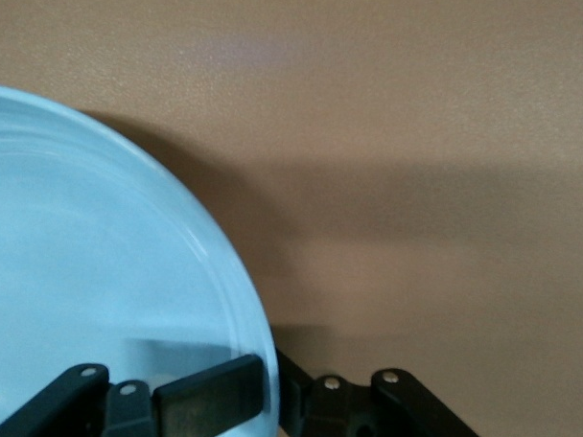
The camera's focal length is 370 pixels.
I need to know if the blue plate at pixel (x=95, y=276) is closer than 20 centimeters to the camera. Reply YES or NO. YES
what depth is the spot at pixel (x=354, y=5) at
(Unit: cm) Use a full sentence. The image puts the spot at pixel (x=354, y=5) at a depth of 12.8 centimeters.
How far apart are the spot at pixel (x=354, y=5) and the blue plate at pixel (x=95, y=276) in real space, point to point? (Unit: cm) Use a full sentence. The distance of the spot at pixel (x=354, y=5) from the blue plate at pixel (x=95, y=276) is about 14.0 centimeters.
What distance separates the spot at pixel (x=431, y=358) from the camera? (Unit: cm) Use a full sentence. From the viewpoint of this photo, the spot at pixel (x=431, y=358) is 15.6 centimeters away.
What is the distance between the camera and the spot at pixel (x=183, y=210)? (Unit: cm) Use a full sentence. Seen from the camera, the spot at pixel (x=183, y=210) lies at a depth of 12.5 centimeters.
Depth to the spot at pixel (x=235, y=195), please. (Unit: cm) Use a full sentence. The camera sees the spot at pixel (x=235, y=195) at a depth of 14.1 centimeters.
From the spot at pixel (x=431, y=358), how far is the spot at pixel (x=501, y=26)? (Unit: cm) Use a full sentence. The 3D distance between the spot at pixel (x=431, y=358) and the spot at pixel (x=501, y=26) comes to 13.0 centimeters.
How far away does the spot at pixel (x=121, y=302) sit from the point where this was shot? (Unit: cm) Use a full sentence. The distance from the camera to the spot at pixel (x=121, y=302) is 14.7 centimeters.
